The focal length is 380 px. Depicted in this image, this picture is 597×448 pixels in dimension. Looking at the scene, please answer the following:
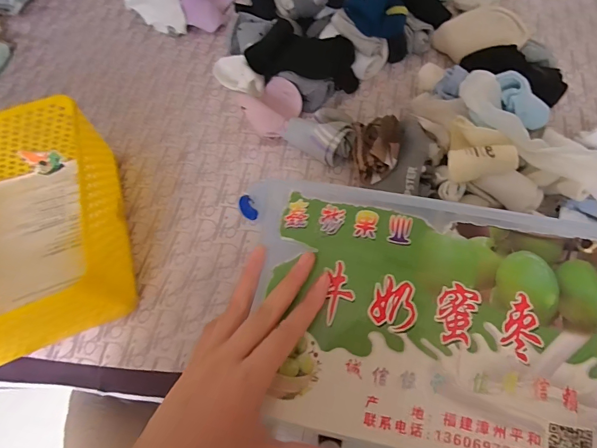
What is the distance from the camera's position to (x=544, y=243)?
0.26 meters

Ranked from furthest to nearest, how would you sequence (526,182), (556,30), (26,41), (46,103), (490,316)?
(26,41)
(556,30)
(46,103)
(526,182)
(490,316)

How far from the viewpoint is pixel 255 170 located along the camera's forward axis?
0.56 m

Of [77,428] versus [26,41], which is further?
[26,41]

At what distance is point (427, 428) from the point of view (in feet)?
0.86

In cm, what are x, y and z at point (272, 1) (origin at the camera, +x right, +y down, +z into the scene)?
(-4.4, -39.7, 65.2)

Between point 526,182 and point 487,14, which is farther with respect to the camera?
point 487,14

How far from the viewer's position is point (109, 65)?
0.68 metres

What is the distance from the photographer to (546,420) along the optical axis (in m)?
0.24

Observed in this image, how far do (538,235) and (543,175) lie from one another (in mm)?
222

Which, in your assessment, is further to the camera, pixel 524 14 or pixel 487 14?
pixel 524 14

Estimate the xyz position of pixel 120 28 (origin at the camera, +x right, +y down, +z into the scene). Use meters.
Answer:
(-0.321, -0.357, 0.699)

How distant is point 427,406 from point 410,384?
0.059 feet

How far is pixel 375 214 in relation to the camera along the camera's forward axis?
292mm

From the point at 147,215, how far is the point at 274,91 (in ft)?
0.86

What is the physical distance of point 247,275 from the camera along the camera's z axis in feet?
1.01

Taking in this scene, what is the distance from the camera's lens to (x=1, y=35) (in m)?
0.69

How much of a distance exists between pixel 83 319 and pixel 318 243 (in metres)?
0.32

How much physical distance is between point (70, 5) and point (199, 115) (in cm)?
37.6

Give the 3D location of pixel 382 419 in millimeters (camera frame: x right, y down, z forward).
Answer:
(59, 134, 267)

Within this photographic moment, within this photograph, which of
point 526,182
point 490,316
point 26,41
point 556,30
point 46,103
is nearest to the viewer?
point 490,316

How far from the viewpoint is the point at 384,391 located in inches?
10.60

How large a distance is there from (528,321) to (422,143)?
0.26 meters
